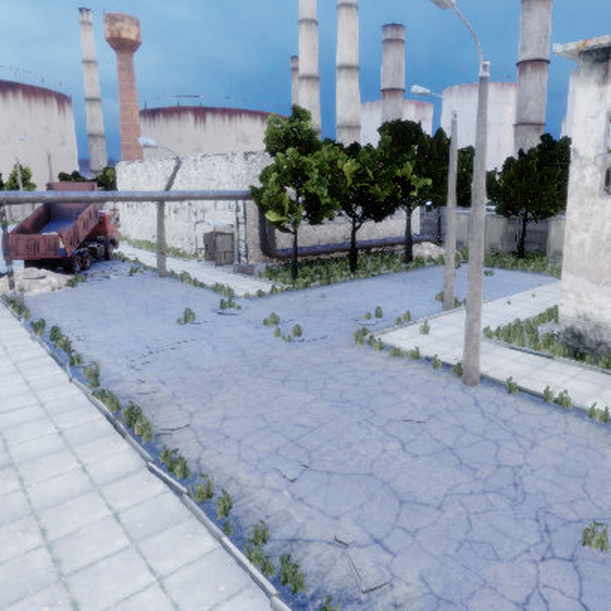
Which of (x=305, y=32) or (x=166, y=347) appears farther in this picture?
(x=305, y=32)

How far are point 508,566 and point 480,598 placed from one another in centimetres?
80

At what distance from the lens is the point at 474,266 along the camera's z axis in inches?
502

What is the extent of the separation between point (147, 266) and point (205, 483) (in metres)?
26.4

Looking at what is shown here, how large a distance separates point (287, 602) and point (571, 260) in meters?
13.1

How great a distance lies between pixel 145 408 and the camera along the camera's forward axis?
13.4m

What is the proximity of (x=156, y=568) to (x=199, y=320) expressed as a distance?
14.1m

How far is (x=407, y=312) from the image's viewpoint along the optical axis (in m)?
20.2

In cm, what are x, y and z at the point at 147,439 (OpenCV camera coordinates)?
(-347, 298, 1171)

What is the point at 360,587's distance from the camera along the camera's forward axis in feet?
23.7

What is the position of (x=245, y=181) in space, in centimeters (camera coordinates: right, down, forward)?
(-385, -849, 3257)

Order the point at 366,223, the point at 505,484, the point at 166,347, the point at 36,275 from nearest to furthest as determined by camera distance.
the point at 505,484 → the point at 166,347 → the point at 36,275 → the point at 366,223

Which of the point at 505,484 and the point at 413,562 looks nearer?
the point at 413,562

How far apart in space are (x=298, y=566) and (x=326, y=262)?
30.0 metres

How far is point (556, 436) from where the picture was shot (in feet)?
35.0

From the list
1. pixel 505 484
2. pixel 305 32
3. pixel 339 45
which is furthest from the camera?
pixel 305 32

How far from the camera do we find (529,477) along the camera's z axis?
9331 mm

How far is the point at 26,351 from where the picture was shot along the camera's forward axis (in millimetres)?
18142

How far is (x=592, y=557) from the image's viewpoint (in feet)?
23.6

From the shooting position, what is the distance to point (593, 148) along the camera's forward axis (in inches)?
532

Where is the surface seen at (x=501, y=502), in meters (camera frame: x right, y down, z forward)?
(3.64, 3.60, 8.69)

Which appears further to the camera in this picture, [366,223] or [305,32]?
[305,32]

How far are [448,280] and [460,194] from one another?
1197 inches
